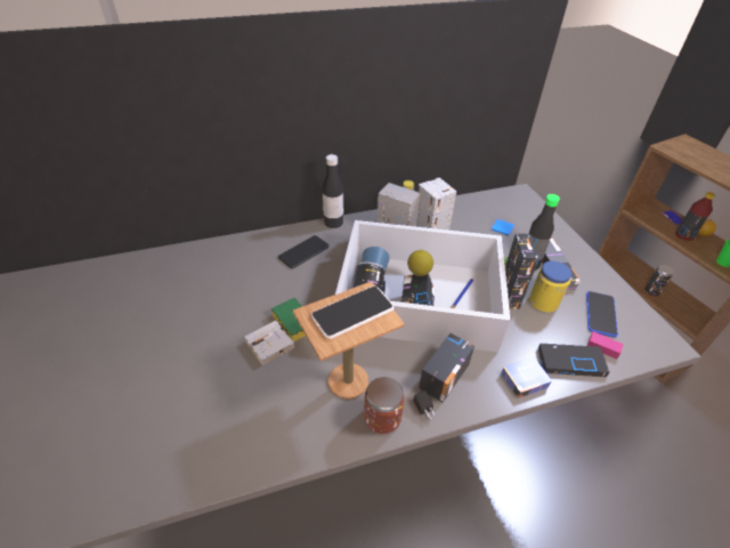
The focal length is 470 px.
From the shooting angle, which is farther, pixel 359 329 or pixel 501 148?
pixel 501 148

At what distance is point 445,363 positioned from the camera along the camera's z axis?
1.016 meters

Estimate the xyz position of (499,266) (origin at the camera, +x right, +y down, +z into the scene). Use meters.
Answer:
(0.338, -0.019, 1.183)

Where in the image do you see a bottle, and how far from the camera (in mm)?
(332, 195), 1379 mm

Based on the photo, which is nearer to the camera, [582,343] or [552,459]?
[582,343]

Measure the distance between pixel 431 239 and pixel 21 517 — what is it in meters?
1.063

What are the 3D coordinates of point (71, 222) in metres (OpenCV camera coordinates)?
(-0.829, -0.146, 1.323)

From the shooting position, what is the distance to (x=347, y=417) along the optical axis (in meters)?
1.001

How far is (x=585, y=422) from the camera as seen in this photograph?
1.950 meters

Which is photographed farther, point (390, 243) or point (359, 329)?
point (390, 243)

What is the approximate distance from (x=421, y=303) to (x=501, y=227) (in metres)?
0.489

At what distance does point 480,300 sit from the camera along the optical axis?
125.1 centimetres

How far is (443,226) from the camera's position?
135.2 cm

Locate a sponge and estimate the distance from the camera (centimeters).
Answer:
[288, 319], 115.5 centimeters

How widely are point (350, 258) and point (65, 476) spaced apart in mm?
750

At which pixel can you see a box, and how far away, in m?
(519, 268), 1.137 m

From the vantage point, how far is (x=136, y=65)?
3.647 feet

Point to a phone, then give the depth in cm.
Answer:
[601, 314], 121.8 cm

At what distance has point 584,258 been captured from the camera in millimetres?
1388

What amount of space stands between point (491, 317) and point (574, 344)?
26.5 cm

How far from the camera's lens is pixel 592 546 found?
1615 millimetres
